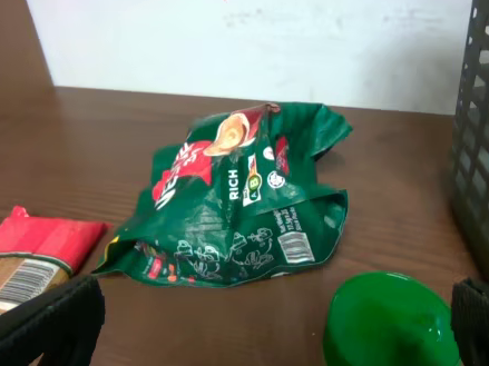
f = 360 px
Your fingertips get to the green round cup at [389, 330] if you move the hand 6 cm right, 8 cm down and 6 cm forward.
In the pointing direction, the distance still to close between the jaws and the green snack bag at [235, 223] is 16 cm.
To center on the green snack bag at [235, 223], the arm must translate left.
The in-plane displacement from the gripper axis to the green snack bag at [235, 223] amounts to 3 cm left and 8 cm down.
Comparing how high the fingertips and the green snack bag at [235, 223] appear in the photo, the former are lower.
